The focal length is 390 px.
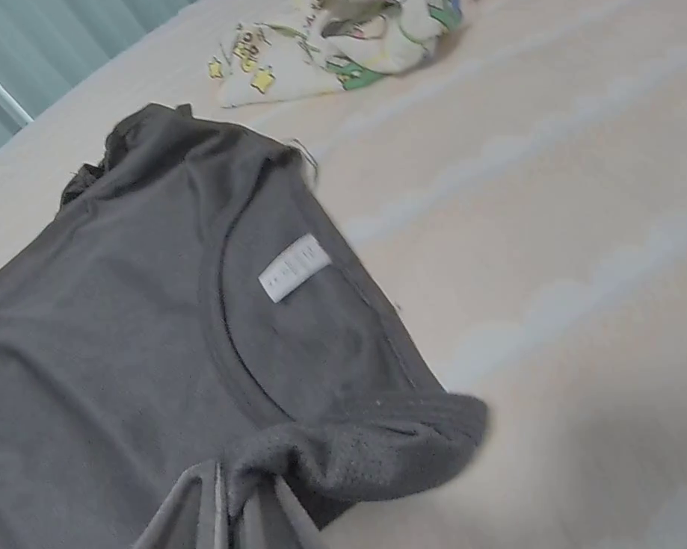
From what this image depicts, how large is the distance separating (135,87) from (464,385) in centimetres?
64.2

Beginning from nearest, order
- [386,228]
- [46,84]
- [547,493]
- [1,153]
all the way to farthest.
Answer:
[547,493] < [386,228] < [1,153] < [46,84]

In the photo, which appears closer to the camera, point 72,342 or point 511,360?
point 511,360

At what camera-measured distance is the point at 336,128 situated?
23.9cm

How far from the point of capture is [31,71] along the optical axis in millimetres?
1081

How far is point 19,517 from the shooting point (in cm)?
12.2

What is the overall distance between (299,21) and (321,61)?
0.080 meters

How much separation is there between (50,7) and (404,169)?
161.6 centimetres

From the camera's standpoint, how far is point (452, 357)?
135 millimetres

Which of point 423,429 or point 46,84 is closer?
point 423,429

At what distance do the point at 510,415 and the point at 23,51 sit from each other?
70.36 inches

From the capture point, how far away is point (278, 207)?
204mm

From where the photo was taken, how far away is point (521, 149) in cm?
18.1

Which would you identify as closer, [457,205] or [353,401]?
[353,401]

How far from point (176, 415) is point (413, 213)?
13.6 cm

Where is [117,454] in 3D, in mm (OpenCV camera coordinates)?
(-92, 80, 138)

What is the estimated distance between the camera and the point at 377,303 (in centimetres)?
15.3

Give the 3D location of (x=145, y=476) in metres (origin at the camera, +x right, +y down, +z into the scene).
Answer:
(-0.074, 0.082, 0.130)

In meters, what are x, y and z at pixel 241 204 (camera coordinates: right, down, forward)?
(-0.057, -0.040, 0.213)

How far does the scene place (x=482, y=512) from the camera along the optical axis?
0.103 meters

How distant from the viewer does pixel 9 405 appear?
0.555 ft

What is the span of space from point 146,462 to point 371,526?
92mm

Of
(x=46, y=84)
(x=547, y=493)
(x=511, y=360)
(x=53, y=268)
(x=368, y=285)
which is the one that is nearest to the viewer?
(x=547, y=493)
